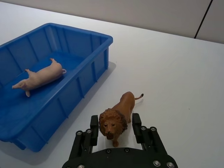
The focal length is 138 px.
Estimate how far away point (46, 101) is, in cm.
16.7
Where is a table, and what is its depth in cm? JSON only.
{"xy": [181, 63], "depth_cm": 33.4}
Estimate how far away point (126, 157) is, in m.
0.10
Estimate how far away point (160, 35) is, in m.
0.43
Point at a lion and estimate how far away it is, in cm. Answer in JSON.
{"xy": [120, 110], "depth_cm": 17.5}
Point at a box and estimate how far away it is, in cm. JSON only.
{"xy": [80, 32], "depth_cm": 29.8}
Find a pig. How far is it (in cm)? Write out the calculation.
Pixel: (41, 77)
Edges: (18, 88), (59, 63)
Apparent size = sqrt((59 - 18)**2 + (88 - 63)**2) = 48 px
Physical size ~ 8.7 cm
Depth = focal length * physical size / apparent size = 138 * 8.7 / 48 = 25.0 cm
